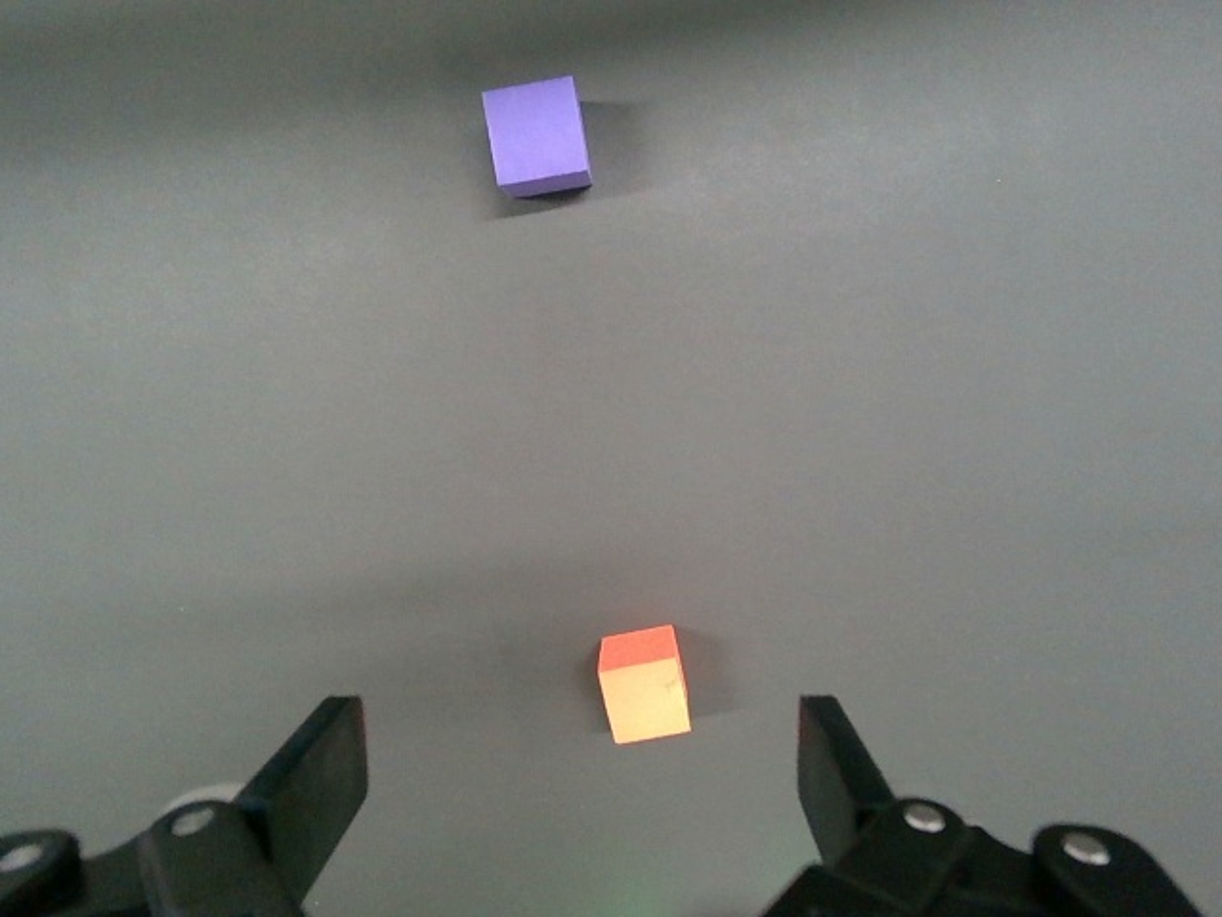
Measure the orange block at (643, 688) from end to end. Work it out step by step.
Actual size: about 8.2 cm
Edges: (633, 633), (652, 738)
Size in the image = sqrt((652 - 633)^2 + (738 - 633)^2) = 107 px
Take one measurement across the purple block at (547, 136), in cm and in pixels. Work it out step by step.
Actual size: about 6.1 cm
Edges: (492, 147), (582, 130)
Size in the image = sqrt((582 - 492)^2 + (147 - 130)^2) = 92 px
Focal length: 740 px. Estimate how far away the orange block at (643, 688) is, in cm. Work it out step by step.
Distance from the camera = focal length * actual size / size in the image = 740 * 8.2 / 107 = 56.7 cm
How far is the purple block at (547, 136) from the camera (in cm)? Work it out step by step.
Distance from the camera = focal length * actual size / size in the image = 740 * 6.1 / 92 = 49.1 cm
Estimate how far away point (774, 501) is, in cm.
58.8
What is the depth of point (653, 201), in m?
0.546
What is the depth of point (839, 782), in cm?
11.9
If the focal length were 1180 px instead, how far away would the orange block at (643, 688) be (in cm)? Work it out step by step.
Distance from the camera = focal length * actual size / size in the image = 1180 * 8.2 / 107 = 90.4 cm
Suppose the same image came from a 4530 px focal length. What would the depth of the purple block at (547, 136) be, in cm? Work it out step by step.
Distance from the camera = focal length * actual size / size in the image = 4530 * 6.1 / 92 = 300.4 cm
